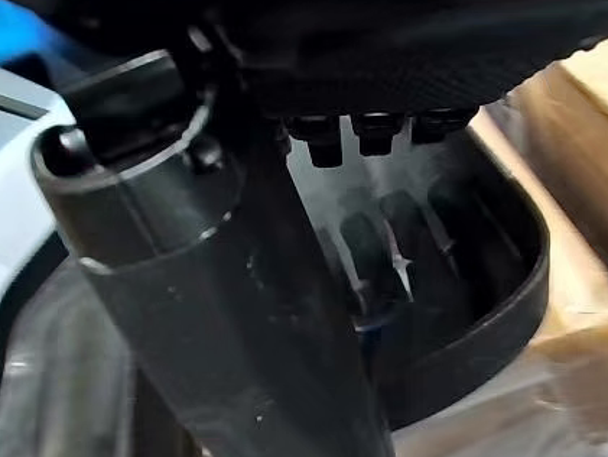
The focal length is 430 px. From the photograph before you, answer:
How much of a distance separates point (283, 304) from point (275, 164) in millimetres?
22

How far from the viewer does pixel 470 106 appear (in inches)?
2.45

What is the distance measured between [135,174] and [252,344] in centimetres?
3.0

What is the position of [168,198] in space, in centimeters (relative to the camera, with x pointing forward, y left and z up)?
(5.5, 1.6, 0.3)

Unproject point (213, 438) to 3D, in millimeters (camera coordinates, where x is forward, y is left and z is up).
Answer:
(76, 16, -38)

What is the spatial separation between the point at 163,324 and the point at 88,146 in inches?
0.99

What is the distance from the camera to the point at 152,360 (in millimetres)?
67

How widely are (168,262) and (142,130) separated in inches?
0.65

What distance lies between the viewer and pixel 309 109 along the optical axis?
0.207 feet

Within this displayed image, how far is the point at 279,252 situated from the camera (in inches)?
2.61

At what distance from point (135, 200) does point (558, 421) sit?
0.21m

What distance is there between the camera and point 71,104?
54 mm

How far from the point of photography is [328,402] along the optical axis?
7.6 cm

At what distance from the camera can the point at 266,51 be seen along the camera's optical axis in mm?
54

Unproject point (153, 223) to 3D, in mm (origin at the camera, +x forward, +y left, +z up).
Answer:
(56, 19, 0)

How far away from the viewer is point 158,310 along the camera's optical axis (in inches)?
2.42

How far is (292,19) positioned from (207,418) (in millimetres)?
61

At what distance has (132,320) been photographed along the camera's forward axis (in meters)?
0.06
